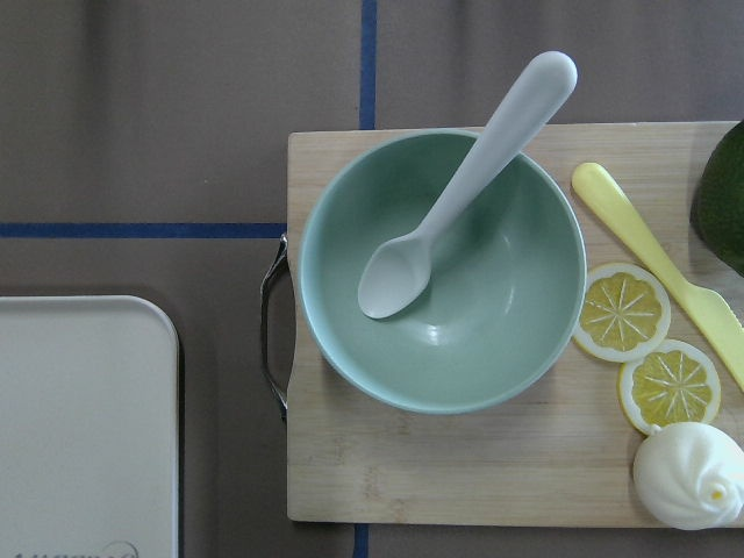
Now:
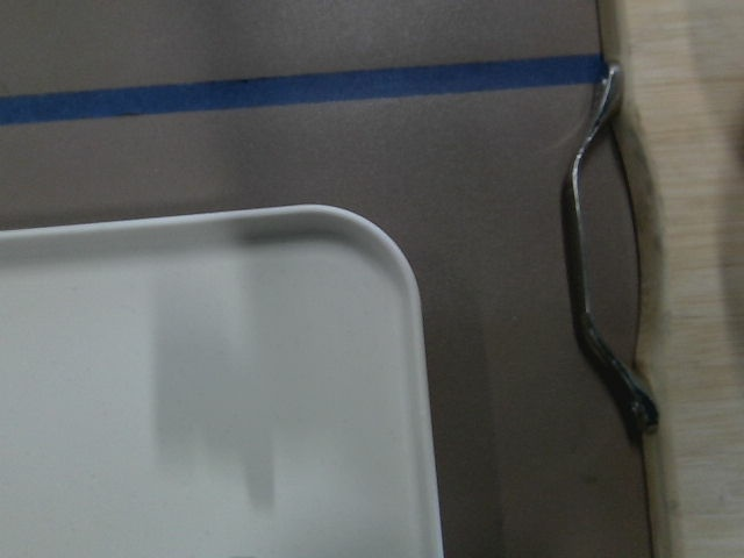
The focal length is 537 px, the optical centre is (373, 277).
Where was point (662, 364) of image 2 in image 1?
[291, 388]
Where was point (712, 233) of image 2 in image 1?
hidden
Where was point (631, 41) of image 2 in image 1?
[292, 225]
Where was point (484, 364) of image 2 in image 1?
[216, 380]
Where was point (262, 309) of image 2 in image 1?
[107, 342]
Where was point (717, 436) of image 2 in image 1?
[312, 426]
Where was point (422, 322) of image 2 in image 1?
[187, 356]
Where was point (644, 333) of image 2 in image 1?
[293, 371]
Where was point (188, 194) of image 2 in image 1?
[77, 279]
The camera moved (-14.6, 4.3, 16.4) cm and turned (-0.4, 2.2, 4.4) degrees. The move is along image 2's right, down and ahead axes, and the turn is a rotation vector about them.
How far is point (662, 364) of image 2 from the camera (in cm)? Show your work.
Match in image 1: (291, 388)
Lens distortion: small
Without the rotation = (291, 388) rotated by (0.4, -2.2, -4.4) degrees = (279, 392)
Parallax in x = 279 - 662 = -383 px
Pixels from centre = 279 - 373 = -94 px
Depth = (focal length · move right - pixels from centre · move ahead) / parallax = (537 · (-14.6) - (-94) · 16.4) / (-383) = (-7840.2 - (-1541.6)) / (-383) = -6298.6 / (-383) = 16.4 cm
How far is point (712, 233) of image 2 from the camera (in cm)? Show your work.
Match in image 1: hidden, so can't triangulate
Estimated depth ≈ 16.4 cm
